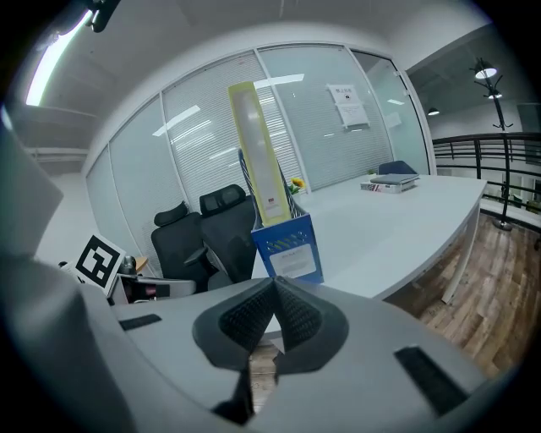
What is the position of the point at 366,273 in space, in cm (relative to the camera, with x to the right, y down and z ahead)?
(15.4, 9.7, 17.3)

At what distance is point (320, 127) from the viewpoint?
0.939 metres

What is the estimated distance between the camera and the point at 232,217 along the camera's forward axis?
0.866 metres

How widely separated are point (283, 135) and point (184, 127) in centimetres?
90.0

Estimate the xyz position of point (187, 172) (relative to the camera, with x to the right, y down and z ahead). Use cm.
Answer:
(-76.5, -38.3, 97.6)

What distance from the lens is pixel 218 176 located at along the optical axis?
1.001 meters

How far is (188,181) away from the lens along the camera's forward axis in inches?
39.15

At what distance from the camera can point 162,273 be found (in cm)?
81.8

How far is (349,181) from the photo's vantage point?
0.968 m

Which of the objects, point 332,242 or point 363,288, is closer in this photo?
point 363,288

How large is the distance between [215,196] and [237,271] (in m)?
0.547

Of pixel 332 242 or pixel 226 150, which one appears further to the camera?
pixel 226 150

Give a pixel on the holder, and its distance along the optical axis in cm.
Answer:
[287,249], 17.3 cm

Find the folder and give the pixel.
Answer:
(258, 161)

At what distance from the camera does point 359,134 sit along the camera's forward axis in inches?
37.55

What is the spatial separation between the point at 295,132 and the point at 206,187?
88.7 cm

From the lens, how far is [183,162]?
95.4 cm

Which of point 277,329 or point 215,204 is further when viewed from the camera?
point 215,204

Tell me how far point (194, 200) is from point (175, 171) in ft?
1.089
